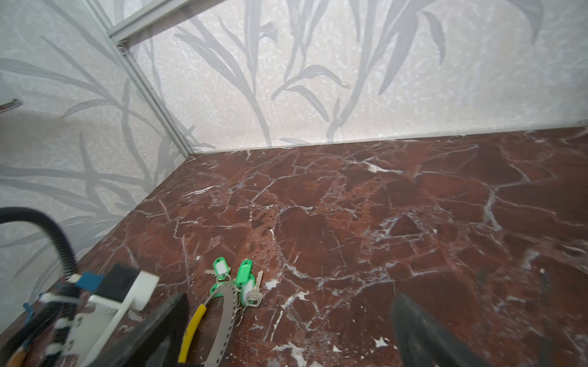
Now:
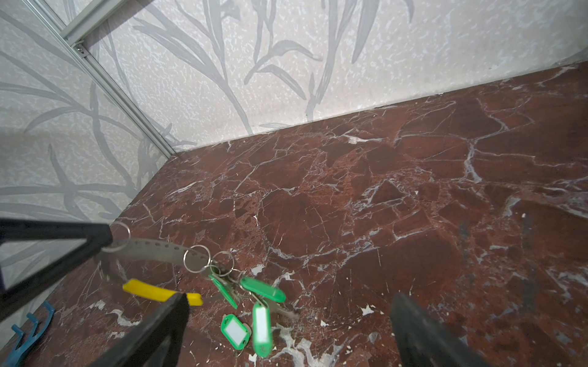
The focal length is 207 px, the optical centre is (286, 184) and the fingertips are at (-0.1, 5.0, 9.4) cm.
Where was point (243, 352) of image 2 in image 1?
[254, 366]
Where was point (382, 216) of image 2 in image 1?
[399, 249]
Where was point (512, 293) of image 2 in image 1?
[528, 348]
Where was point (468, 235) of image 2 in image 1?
[485, 282]
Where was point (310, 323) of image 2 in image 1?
[322, 347]
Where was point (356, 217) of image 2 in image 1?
[374, 246]
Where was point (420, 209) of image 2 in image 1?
[438, 248]
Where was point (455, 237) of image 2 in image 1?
[472, 282]
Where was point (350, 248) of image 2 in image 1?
[366, 277]
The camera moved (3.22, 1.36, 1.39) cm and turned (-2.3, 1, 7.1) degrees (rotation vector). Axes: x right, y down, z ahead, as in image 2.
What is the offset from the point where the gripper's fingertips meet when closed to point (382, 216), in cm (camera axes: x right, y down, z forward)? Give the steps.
Same point in image 1: (399, 249)
Lens distortion: small
With the camera's turn undone = (399, 249) rotated by (2.3, -1, -7.1) degrees = (400, 226)
Parallax in x = 400 - 382 = 18 px
Pixels from centre = 400 - 286 = 114 px
Depth = (focal length * move right - pixels from centre * move ahead) / parallax = (207 * 3.22 - 114 * 1.39) / 18 = (666.54 - 158.46) / 18 = 508.08 / 18 = 28.2 cm
Right of the camera ~ 13.1 cm
Down from the camera ~ 4.0 cm
Offset = (right, down, depth) - fingertips = (13.1, 4.0, 28.2) - (-0.1, 5.0, 9.4) = (13.2, -1.0, 18.8) cm
Would closing now pinch that exact spot? no
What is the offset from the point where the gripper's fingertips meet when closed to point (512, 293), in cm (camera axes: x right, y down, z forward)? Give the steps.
Same point in image 1: (528, 348)
Lens distortion: small
With the camera's turn undone = (528, 348) rotated by (2.3, -1, -7.1) degrees = (530, 303)
Parallax in x = 530 - 512 = 18 px
Pixels from centre = 530 - 286 = 244 px
Depth = (focal length * move right - pixels from centre * move ahead) / parallax = (207 * 3.22 - 244 * 1.39) / 18 = (666.54 - 339.16) / 18 = 327.38 / 18 = 18.2 cm
Right of the camera ~ 20.0 cm
Down from the camera ~ 9.0 cm
Offset = (right, down, depth) - fingertips = (20.0, 9.0, 18.2) - (-0.1, 5.0, 9.4) = (20.1, 4.0, 8.8) cm
Would closing now pinch that exact spot? no
